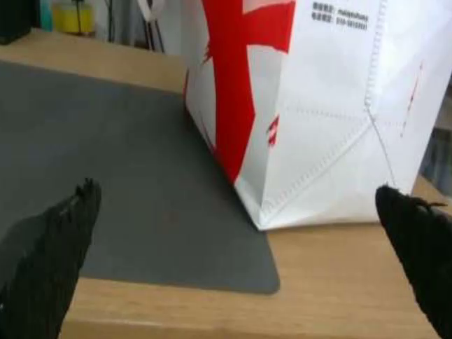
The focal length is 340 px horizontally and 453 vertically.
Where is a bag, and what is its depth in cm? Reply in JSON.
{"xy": [321, 46], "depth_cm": 30.9}
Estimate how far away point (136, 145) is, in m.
0.476
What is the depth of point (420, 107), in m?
0.374
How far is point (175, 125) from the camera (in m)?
0.543
